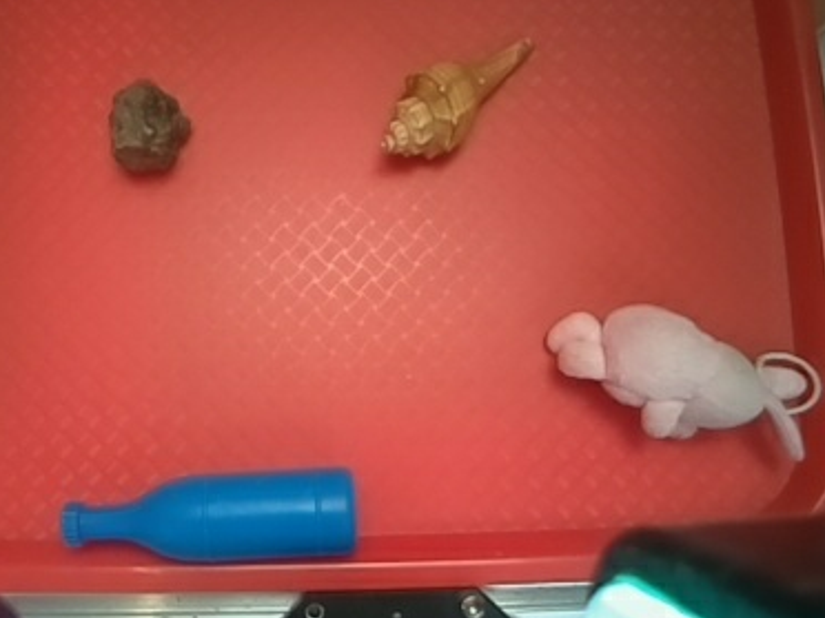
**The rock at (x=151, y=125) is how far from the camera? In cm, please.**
roughly 28.6 centimeters

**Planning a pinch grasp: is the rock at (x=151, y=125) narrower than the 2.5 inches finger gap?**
yes

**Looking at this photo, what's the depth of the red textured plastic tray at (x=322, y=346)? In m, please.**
roughly 0.295 meters

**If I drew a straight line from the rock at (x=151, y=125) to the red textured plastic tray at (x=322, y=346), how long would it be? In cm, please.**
roughly 11.0 centimeters

